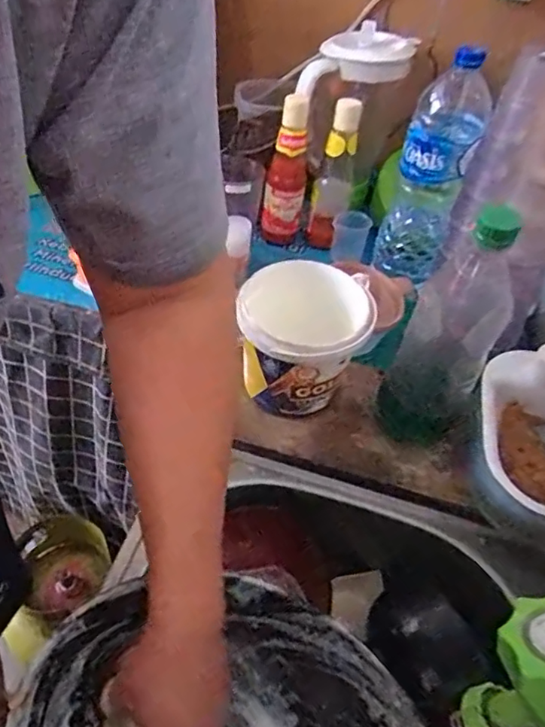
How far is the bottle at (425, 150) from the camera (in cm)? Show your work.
Edge pixels: (477, 47), (391, 275)
Physical size ≈ 31.1 cm
Apparent size = √((477 − 391)² + (275 − 47)²) = 244 px
Focal length ≈ 570 px
Depth = focal length × physical size / apparent size = 570 × 31.1 / 244 = 72.7 cm
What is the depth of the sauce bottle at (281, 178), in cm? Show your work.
Edge pixels: (299, 94), (276, 244)
Physical size ≈ 22.8 cm
Apparent size = √((299 − 276)² + (244 − 94)²) = 152 px
Depth = focal length × physical size / apparent size = 570 × 22.8 / 152 = 85.5 cm
